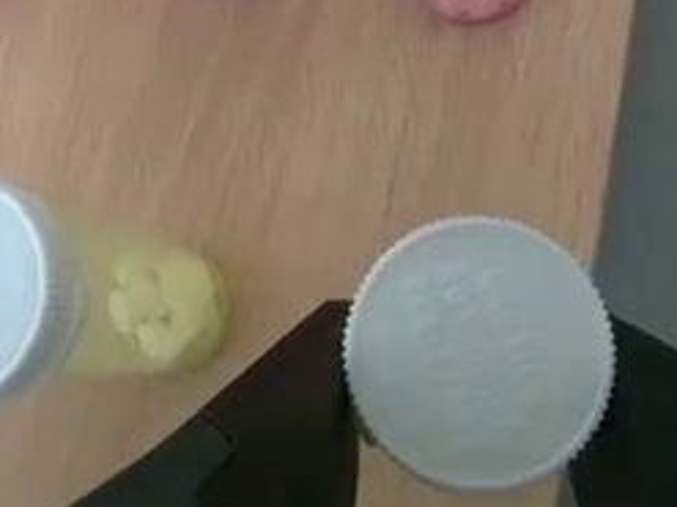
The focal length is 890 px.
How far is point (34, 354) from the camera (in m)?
0.095
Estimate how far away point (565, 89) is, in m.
0.149
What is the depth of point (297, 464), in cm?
6.7
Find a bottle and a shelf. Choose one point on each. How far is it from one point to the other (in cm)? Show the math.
Bottle: at (475, 352), depth ≈ 9.0 cm
Shelf: at (294, 100), depth ≈ 15.9 cm
Difference in the image plane ≈ 4.1 cm
Depth difference = 15.9 - 9.0 = 6.9 cm
Distance = √(difference in the image plane² + depth difference²) = √(4.1² + 6.9²) = 8.0 cm
